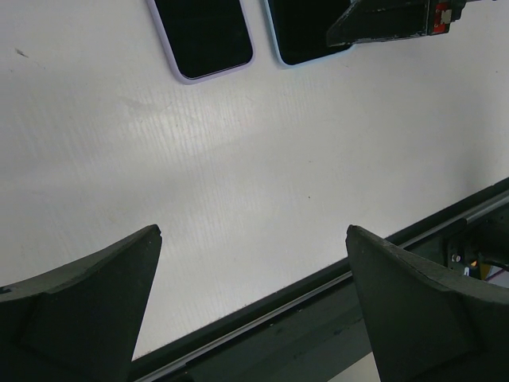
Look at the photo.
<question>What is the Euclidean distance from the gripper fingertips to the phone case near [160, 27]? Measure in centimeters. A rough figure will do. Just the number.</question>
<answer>19</answer>
